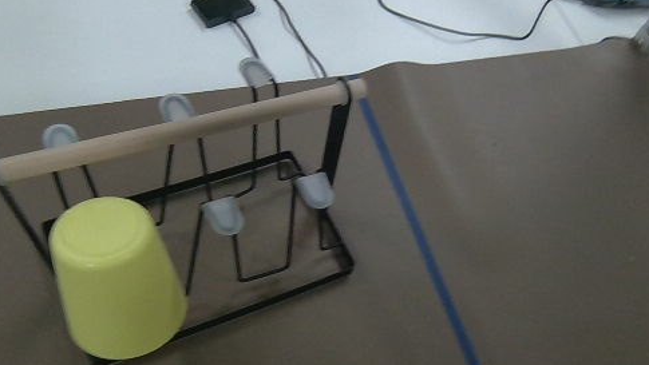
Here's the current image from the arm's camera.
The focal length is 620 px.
To centre the wooden dowel in a zoomed-in view, which direction should the view window pan, left or right?
[A] left
[B] right
=> A
Is the wooden dowel farther from the right or left edge of the photo?
[A] left
[B] right
=> B
Suppose the picture is shown in a mirror. Does the yellow cup then appear on the left?
[A] no
[B] yes
=> A
Of the two upright gridlines in a rule-of-thirds overlay, which one, left or right, is closer to the yellow cup?
[A] right
[B] left
=> B
